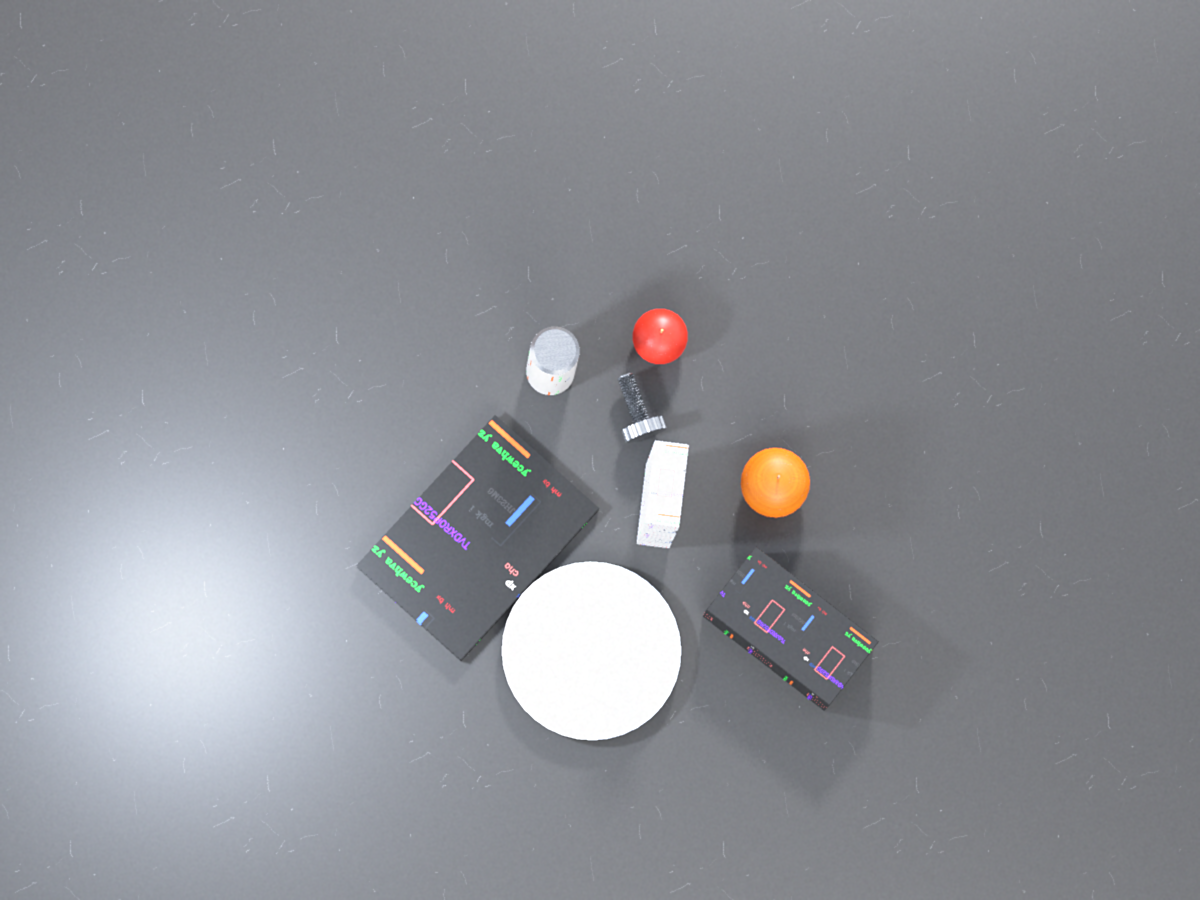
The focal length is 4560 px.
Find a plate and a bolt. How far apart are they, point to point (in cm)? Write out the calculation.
Plate: at (591, 650), depth ≈ 498.1 cm
Bolt: at (638, 412), depth ≈ 500.0 cm
Offset in the image plane ≈ 26.5 cm
Depth offset = 500.0 - 498.1 = 1.9 cm
Total distance = √(offset in the image plane² + depth offset²) = √(26.5² + 1.9²) = 26.6 cm
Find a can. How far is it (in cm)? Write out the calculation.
Pixel: (552, 360)
Opposite edges: (529, 356), (576, 365)
Apparent span = √((576 - 529)² + (365 - 356)²) = 48 px
True span ≈ 5.2 cm
Distance from the camera = focal length × true span / apparent span = 4560 × 5.2 / 48 = 494.0 cm
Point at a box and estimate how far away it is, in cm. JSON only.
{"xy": [662, 494], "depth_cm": 485.0}
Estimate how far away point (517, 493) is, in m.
4.992
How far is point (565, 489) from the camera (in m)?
4.995
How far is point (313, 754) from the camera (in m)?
4.952
